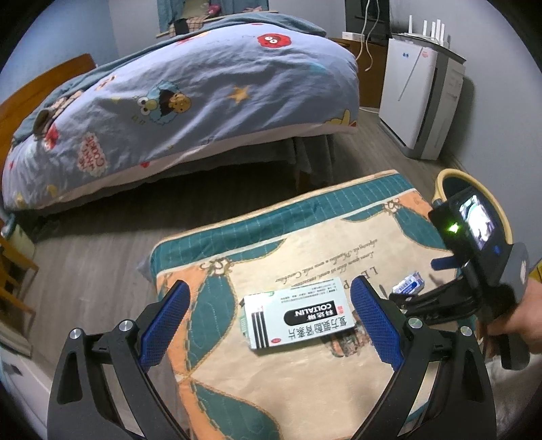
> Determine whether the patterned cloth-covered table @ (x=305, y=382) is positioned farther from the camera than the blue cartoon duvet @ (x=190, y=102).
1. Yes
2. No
2. No
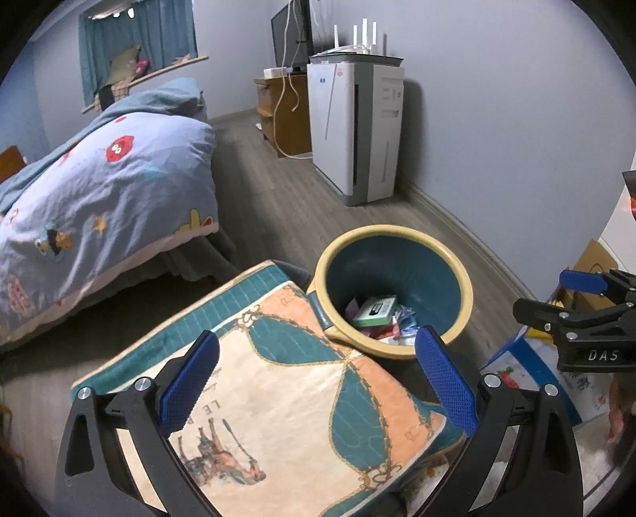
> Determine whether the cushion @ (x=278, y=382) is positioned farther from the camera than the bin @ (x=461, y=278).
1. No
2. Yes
1. No
